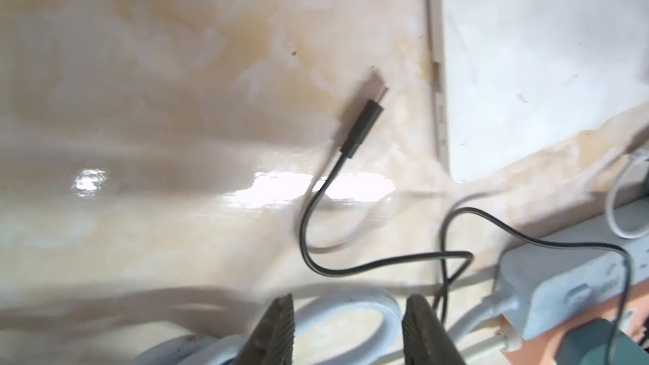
1. what's the forward distance to the white board at (584,1) from the fingertips along the approach axis
Report lengths in centimetres.
8.4 cm
2. what's the forward distance to the charger plug at (366,119) from the fingertips along the approach axis
Report lengths in centimetres.
5.3 cm
3. What's the left-right separation from the fingertips to the charger plug at (366,119)? Report lengths in centimetres.
right by 0.9 cm
4. Move the end effector until it points at the white board at (584,1) — how far in each direction, sideways and vertical? Report lengths in centimetres.
right by 10.2 cm and up by 7.2 cm
